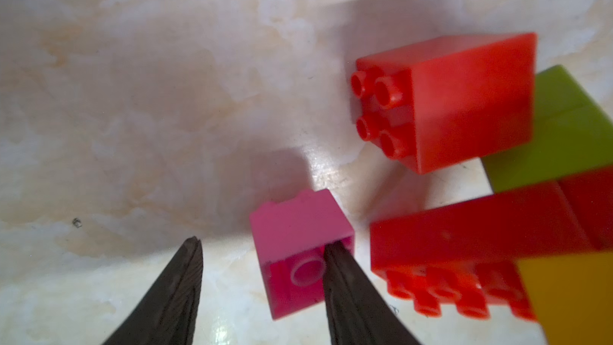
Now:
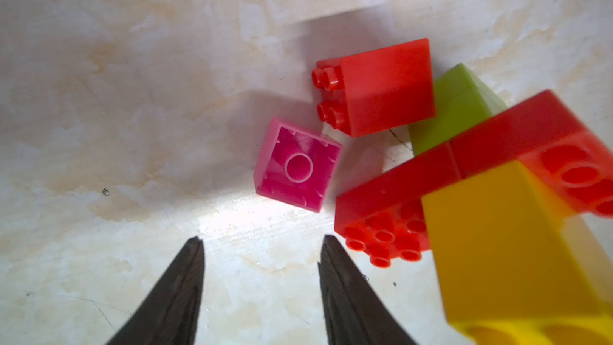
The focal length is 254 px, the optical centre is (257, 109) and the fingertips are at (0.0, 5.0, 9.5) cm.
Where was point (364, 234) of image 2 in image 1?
[413, 282]
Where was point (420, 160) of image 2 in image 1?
[505, 200]
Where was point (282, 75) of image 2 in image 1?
[311, 73]
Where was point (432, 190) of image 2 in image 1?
[538, 254]
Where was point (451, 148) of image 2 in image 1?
[562, 193]
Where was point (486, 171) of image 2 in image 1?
out of view
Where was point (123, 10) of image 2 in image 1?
out of view
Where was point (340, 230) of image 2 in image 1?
[380, 273]
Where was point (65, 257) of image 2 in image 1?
[28, 301]
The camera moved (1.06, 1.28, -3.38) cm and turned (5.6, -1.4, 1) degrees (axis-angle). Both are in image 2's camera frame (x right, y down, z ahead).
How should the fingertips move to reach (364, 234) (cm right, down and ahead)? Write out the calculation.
Same point in image 1: (413, 282)
Lens distortion: small
With the camera's turn undone = (413, 282) rotated by (-5.6, 1.4, -1) degrees = (438, 321)
Shift in y = 321 - 234 = 87 px
Pixels from centre = 321 - 109 = 212 px
Depth = (focal length * move down - pixels from centre * move ahead) / shift = (254 * 1.28 - 212 * (-3.38)) / 87 = (325.12 - (-716.56)) / 87 = 1041.68 / 87 = 12.0 cm
Right of the camera ≈ 5.0 cm
Down from the camera ≈ 5.5 cm
Offset = (right, down, depth) - fingertips = (5.0, 5.5, 12.0) - (0.0, 5.0, 9.5) = (5.0, 0.5, 2.5) cm
Is that point where the fingertips would close? no
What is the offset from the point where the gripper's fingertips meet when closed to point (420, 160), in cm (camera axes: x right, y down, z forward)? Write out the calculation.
Same point in image 1: (505, 200)
Lens distortion: small
With the camera's turn undone = (505, 200) rotated by (-5.6, 1.4, -1) degrees = (530, 227)
Shift in x = 530 - 420 = 110 px
Pixels from centre = 530 - 257 = 273 px
Depth = (focal length * move right - pixels from centre * move ahead) / shift = (254 * 1.06 - 273 * (-3.38)) / 110 = (269.24 - (-922.74)) / 110 = 1191.98 / 110 = 10.8 cm
Right of the camera ≈ 6.9 cm
Down from the camera ≈ 2.0 cm
Offset = (right, down, depth) - fingertips = (6.9, 2.0, 10.8) - (0.0, 5.0, 9.5) = (6.9, -3.0, 1.3) cm
Is that point where the fingertips would close? no
